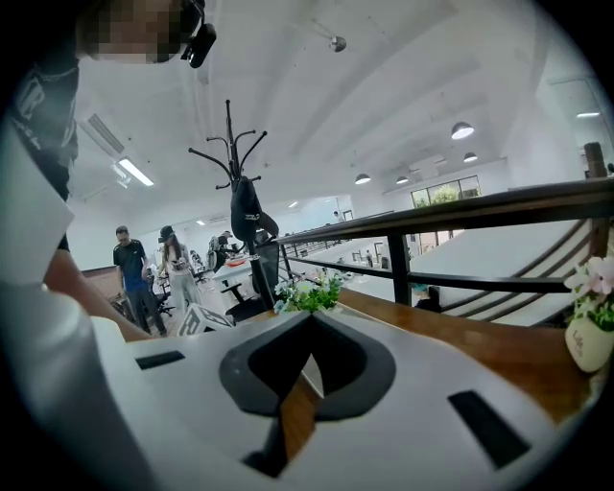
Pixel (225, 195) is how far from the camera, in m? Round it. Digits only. 3.63
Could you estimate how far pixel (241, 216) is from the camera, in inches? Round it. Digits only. 21
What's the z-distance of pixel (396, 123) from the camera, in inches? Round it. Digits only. 113
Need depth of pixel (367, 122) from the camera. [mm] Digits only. 2947
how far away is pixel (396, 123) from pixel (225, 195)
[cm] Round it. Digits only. 507
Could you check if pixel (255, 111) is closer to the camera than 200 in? yes
